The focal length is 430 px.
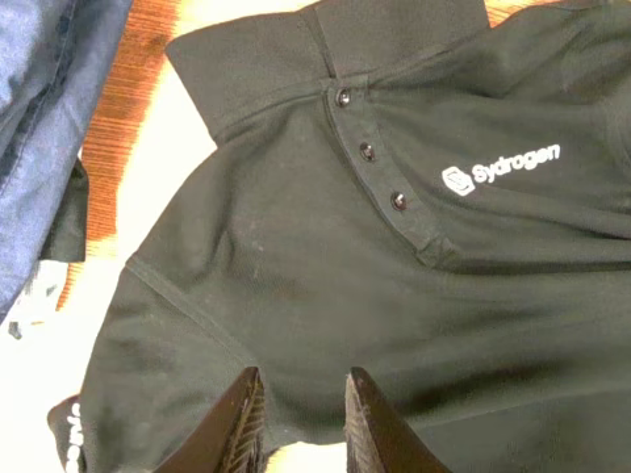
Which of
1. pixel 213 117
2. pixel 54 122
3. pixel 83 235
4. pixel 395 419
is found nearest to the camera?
pixel 395 419

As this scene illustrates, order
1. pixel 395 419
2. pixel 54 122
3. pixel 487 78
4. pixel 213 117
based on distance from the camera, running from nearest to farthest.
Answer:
pixel 395 419
pixel 54 122
pixel 213 117
pixel 487 78

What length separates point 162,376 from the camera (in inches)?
10.33

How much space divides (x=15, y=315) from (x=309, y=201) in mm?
183

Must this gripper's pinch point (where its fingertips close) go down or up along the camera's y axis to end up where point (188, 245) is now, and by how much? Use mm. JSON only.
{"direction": "up", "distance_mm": 29}

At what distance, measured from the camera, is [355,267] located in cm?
27.8

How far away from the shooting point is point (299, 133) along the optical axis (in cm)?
27.1

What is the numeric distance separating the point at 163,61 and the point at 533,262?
277 mm

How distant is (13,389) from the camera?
0.26 metres

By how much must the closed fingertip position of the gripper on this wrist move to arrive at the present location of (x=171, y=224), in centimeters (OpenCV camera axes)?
(-8.5, -4.2, 16.4)

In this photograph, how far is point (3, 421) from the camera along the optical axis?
25.7 cm

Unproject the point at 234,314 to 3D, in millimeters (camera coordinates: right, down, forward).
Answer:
(-50, 48, 262)

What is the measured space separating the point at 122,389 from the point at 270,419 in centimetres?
9.3

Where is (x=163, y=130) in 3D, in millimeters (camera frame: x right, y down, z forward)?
(-97, -67, 269)

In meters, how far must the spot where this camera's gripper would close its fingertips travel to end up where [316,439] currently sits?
0.20

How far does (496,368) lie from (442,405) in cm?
4.7

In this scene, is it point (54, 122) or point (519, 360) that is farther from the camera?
point (519, 360)

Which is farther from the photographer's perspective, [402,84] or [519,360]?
[519,360]

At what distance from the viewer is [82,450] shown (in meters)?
0.26

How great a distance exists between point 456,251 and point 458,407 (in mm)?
105

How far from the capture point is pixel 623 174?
11.69 inches

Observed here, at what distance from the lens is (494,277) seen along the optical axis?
28.6cm

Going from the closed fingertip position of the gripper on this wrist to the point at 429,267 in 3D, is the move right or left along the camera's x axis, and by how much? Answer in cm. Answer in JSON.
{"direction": "right", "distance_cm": 7.8}

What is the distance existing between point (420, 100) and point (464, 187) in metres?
0.06

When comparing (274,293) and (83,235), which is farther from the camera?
(274,293)

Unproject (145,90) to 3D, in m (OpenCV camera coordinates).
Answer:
(-0.108, -0.093, 0.267)

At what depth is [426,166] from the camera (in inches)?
11.12
